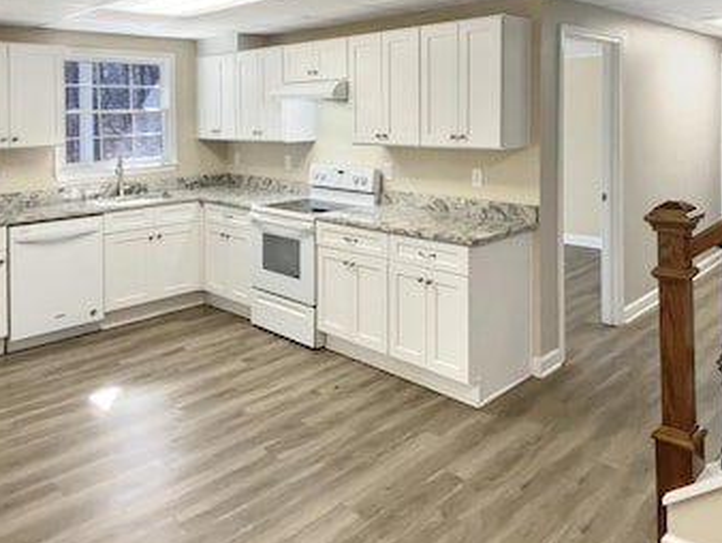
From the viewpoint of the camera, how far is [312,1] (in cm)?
479

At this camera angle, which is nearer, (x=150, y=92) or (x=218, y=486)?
(x=218, y=486)

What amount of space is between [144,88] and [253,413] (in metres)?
3.84

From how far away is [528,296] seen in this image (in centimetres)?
467

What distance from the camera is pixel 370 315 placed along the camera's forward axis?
484cm

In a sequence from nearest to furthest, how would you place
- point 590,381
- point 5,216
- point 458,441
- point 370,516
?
point 370,516 → point 458,441 → point 590,381 → point 5,216

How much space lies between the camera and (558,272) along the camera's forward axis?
15.7 feet

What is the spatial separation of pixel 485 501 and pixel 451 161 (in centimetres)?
259

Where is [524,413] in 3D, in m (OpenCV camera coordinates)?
(0.94, 0.82, 4.15)

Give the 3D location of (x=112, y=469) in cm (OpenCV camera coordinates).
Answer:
(-120, 96, 361)

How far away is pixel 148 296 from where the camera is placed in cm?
618

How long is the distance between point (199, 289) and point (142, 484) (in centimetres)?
326

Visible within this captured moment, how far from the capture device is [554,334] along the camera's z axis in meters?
4.83

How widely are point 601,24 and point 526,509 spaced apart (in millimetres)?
3510

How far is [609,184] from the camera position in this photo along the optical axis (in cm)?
557

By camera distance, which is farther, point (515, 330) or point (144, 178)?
point (144, 178)

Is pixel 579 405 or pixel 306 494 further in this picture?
pixel 579 405

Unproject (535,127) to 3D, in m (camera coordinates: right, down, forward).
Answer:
(1.07, -0.88, 4.55)

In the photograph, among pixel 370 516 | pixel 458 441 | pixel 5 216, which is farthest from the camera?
pixel 5 216

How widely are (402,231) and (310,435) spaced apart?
4.48 ft

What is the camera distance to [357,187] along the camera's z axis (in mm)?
5726

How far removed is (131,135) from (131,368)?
2.61 metres

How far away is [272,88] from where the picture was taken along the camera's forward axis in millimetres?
6101
